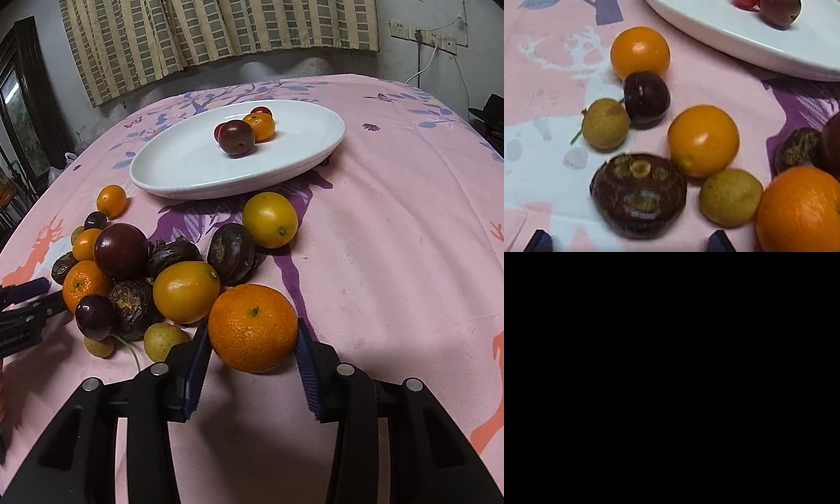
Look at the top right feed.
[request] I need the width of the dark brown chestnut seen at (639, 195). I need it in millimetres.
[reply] around 39 mm
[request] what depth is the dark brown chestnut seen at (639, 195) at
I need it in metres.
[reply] around 0.113 m
